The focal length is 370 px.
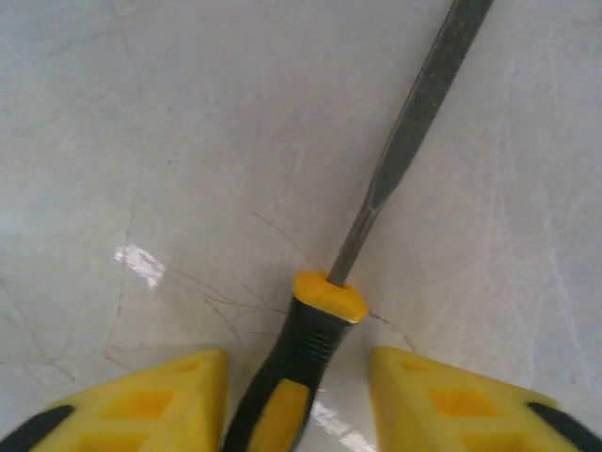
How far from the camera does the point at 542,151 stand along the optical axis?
8.2 centimetres

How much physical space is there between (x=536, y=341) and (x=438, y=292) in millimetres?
30

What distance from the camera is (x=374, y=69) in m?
0.078

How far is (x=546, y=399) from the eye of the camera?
6.5 centimetres

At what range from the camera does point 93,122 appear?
7.9cm

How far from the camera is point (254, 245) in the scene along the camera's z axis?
0.085 m

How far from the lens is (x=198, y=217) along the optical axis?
84mm

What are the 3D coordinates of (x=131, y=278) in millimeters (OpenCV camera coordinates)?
(-39, 12, 86)

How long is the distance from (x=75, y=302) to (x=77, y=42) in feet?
0.189

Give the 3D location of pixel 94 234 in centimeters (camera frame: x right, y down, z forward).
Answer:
(-4.6, 0.2, 8.4)

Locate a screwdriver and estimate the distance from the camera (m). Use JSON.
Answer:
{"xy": [314, 325], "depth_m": 0.078}

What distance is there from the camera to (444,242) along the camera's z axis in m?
0.086

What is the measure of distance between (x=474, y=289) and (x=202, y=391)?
6.6cm

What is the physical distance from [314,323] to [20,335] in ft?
0.236

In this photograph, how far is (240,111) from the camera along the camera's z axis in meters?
0.079
